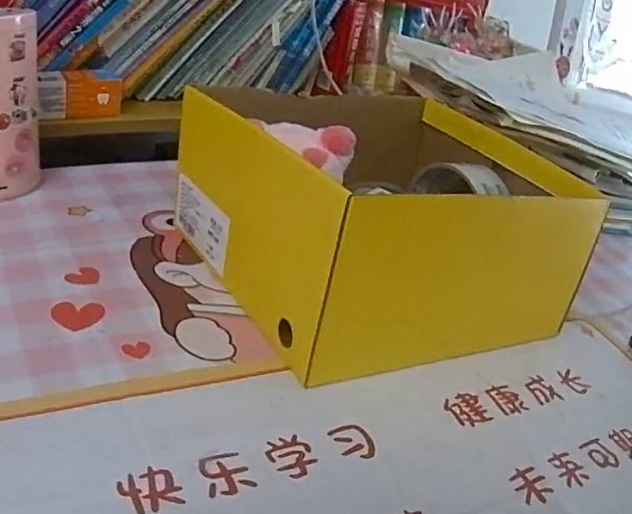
**What's the camera depth reading for the surface at (312, 185) (mm)?**
334mm

**In this picture, how far from the camera is the surface at (197, 456) (mm)?**
296mm

**camera distance: the surface at (528, 10) less than the surface at (162, 10)?**
no

